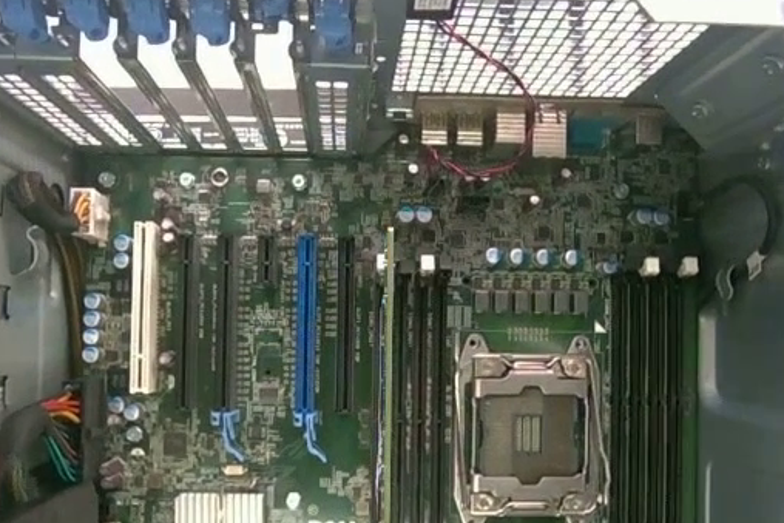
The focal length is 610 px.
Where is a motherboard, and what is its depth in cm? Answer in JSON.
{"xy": [533, 281], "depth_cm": 32.0}
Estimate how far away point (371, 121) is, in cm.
30.9
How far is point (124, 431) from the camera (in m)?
0.314
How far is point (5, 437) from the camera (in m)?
0.247
